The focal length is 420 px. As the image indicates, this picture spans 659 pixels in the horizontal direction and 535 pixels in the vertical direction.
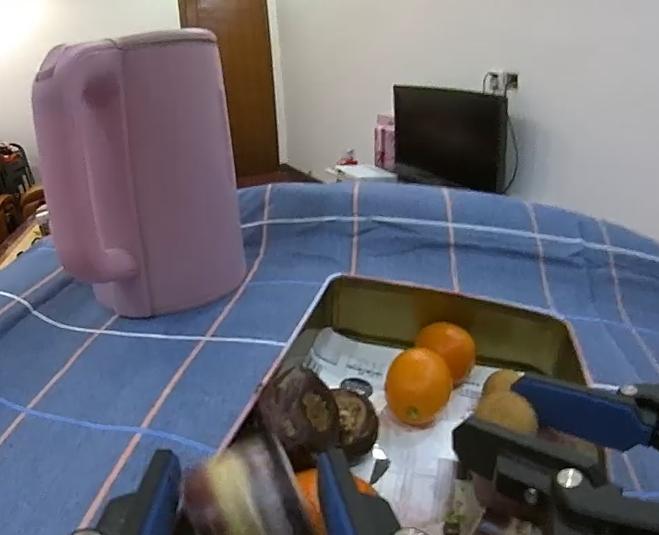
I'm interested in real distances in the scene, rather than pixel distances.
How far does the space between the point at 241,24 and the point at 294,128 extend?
1283mm

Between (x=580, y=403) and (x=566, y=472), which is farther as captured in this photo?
(x=580, y=403)

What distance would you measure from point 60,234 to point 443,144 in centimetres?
183.5

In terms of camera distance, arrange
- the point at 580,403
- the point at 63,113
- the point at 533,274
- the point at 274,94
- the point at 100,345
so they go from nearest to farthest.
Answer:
1. the point at 580,403
2. the point at 63,113
3. the point at 100,345
4. the point at 533,274
5. the point at 274,94

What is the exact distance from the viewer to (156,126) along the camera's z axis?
0.842 ft

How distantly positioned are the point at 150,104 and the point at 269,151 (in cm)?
436.0

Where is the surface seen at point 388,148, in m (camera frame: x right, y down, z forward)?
(0.351, -0.687, 2.326)

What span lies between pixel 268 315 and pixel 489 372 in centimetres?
16.0

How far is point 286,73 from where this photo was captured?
4000 millimetres

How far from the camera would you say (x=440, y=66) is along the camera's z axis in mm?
1931

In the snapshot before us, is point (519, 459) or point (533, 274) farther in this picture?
point (533, 274)

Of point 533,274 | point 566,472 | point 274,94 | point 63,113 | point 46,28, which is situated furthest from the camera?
point 274,94

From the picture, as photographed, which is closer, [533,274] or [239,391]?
[239,391]

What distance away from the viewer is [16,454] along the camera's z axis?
6.29 inches

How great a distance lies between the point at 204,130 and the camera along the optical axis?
288 millimetres

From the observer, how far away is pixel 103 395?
20.9 cm

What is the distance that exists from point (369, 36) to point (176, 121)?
265.1 cm

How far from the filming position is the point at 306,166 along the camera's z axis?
397.2cm

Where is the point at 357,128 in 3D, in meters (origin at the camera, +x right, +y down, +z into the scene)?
(0.229, -1.007, 2.897)

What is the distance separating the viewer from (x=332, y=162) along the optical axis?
3.42 meters

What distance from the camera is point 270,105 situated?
166.59 inches

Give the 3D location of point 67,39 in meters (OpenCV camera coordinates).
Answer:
(-2.306, -2.407, 3.047)

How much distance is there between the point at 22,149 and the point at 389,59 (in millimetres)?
3362
